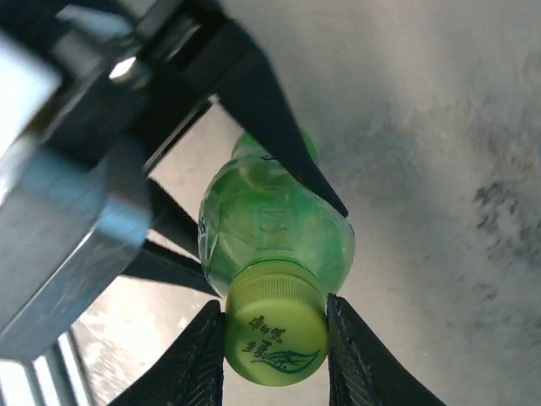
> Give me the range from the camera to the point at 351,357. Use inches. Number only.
2.6
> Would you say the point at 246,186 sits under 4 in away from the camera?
No
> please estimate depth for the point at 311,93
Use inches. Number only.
12.4
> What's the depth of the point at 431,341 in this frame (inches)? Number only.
11.9
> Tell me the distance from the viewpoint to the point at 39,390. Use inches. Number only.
11.2
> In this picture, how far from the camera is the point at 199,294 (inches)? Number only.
11.6
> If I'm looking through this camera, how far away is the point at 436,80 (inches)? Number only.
12.6
